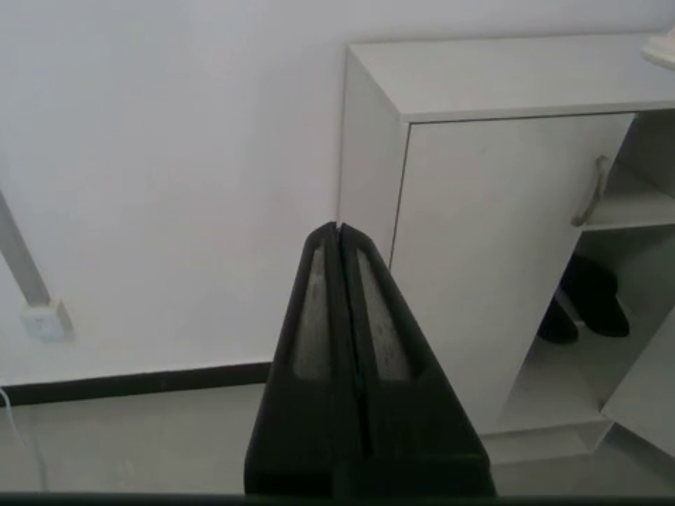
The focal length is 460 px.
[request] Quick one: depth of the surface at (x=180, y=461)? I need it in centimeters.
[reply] 87.7
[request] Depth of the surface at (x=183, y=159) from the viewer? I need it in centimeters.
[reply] 67.2
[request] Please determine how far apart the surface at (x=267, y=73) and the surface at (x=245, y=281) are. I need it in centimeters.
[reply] 37.5
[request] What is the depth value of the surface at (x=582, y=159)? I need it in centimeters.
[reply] 48.0
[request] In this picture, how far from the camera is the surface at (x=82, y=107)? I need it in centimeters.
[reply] 59.9
